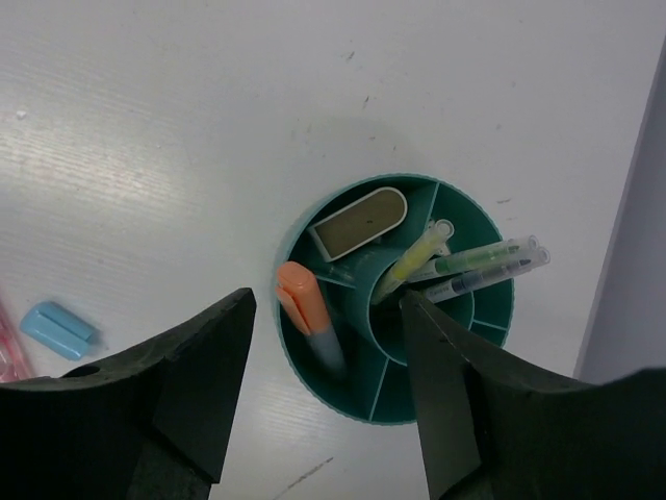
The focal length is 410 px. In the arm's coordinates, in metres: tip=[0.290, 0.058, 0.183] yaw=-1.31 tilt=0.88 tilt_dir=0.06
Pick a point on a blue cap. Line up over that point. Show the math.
Blue cap: pixel (49, 323)
Going straight down, the gripper lands at: (306, 283)
Error right in the image ≈ -0.158 m
Error up in the image ≈ -0.032 m
Image right, in the arm's axes = (cos(yaw), sin(yaw)) = (cos(-1.31), sin(-1.31)) = (0.258, -0.966)
Image up, in the arm's axes = (-sin(yaw), cos(yaw)) = (0.966, 0.258)
Move = error right · image right + error up · image up = -0.158 · (0.258, -0.966) + (-0.032) · (0.966, 0.258) = (-0.072, 0.144) m
New position = tip + move = (0.290, 0.058) + (-0.072, 0.144) = (0.218, 0.202) m
Distance to move = √((-0.072)² + 0.144²) = 0.161 m
Already lined up (within 0.02 m)? 0.161 ≥ 0.02, so no
